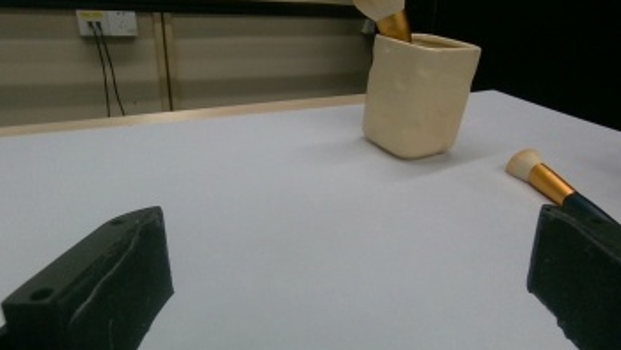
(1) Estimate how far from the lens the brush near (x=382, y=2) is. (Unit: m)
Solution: 0.347 m
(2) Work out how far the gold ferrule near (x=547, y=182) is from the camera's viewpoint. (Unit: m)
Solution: 0.340 m
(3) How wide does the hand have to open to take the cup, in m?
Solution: 0.097 m
